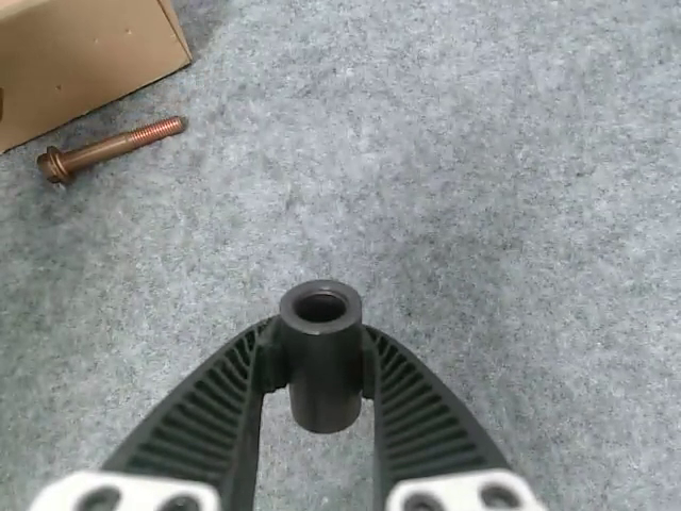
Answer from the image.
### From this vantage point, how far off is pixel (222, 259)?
Pixel (222, 259) sits 9.5 inches from the camera.

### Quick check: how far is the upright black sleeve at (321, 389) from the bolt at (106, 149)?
The bolt at (106, 149) lies at a distance from the upright black sleeve at (321, 389) of about 8.1 inches.

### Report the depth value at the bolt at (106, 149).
Measured from the camera, the bolt at (106, 149) is 10.2 inches away.

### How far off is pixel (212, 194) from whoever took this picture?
Pixel (212, 194) lies at roughly 10.0 inches from the camera.

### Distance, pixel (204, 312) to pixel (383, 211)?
The Euclidean distance from pixel (204, 312) to pixel (383, 211) measures 4.0 inches.

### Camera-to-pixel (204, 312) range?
From where the picture was taken, pixel (204, 312) is about 9.2 inches away.

